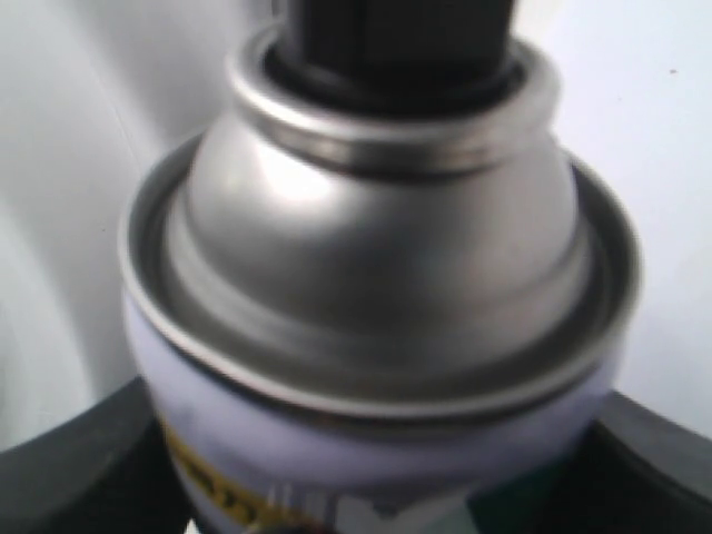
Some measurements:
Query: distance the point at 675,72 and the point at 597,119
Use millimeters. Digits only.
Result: 26
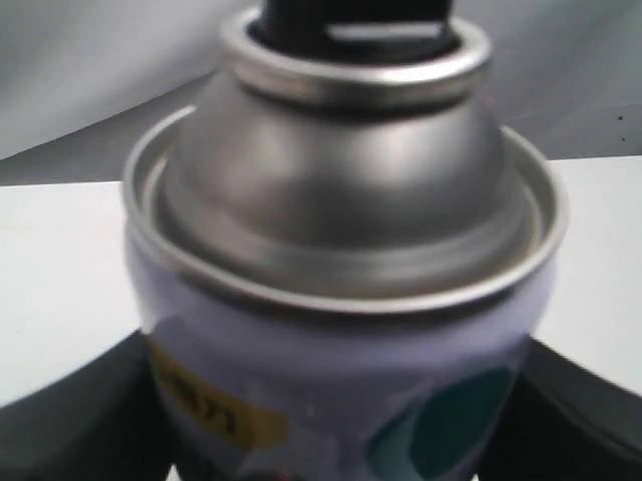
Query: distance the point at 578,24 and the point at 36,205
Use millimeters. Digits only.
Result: 594
